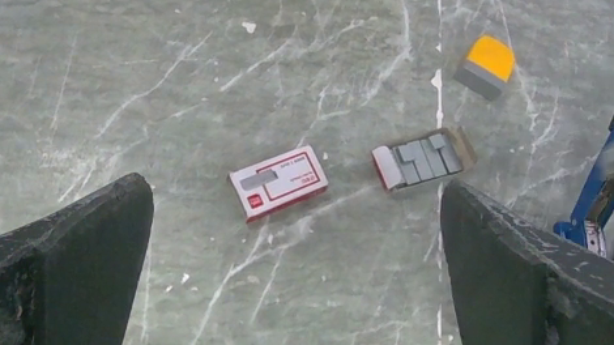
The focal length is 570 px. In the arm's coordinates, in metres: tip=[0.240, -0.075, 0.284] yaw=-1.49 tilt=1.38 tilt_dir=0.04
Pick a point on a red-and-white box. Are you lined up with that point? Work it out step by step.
Red-and-white box: at (278, 182)
Going straight down, the gripper lands at: (213, 327)
Gap right in the image ≈ 0.038 m
Gap up in the image ≈ 0.104 m
Image right, in the arm's axes = (cos(yaw), sin(yaw)) = (cos(-1.49), sin(-1.49)) = (0.081, -0.997)
Image up, in the arm's axes = (-sin(yaw), cos(yaw)) = (0.997, 0.081)
Move = gap right × image right + gap up × image up = 0.038 × (0.081, -0.997) + 0.104 × (0.997, 0.081) = (0.107, -0.029) m
Goal = tip + move = (0.240, -0.075) + (0.107, -0.029) = (0.347, -0.104) m
Length of the move = √(0.107² + (-0.029)²) = 0.111 m
Lined up (within 0.02 m)? 0.111 ≥ 0.02, so no
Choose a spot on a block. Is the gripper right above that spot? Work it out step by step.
Block: at (486, 68)
Going straight down, the gripper lands at: (213, 327)
Gap right in the image ≈ 0.221 m
Gap up in the image ≈ 0.230 m
Image right, in the arm's axes = (cos(yaw), sin(yaw)) = (cos(-1.49), sin(-1.49)) = (0.081, -0.997)
Image up, in the arm's axes = (-sin(yaw), cos(yaw)) = (0.997, 0.081)
Move = gap right × image right + gap up × image up = 0.221 × (0.081, -0.997) + 0.230 × (0.997, 0.081) = (0.247, -0.202) m
Goal = tip + move = (0.240, -0.075) + (0.247, -0.202) = (0.487, -0.277) m
Length of the move = √(0.247² + (-0.202)²) = 0.319 m
Lined up (within 0.02 m)? 0.319 ≥ 0.02, so no
